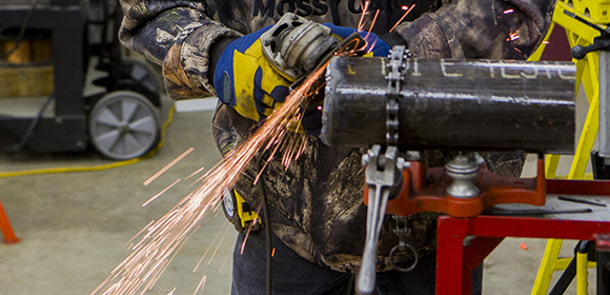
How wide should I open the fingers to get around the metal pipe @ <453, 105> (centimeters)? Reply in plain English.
Side to side, the width of the metal pipe @ <453, 105> is about 15.2 centimeters.
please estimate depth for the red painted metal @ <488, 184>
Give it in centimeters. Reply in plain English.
The camera sees the red painted metal @ <488, 184> at a depth of 170.8 centimeters.
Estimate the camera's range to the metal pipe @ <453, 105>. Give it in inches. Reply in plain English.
The estimated depth of the metal pipe @ <453, 105> from the camera is 62.9 inches.
